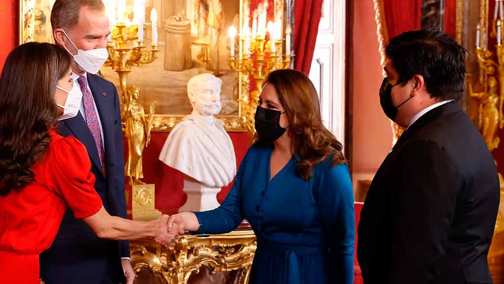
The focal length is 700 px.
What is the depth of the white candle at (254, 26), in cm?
478.9
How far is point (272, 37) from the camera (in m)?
4.775
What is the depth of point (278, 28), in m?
4.848
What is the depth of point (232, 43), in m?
4.844
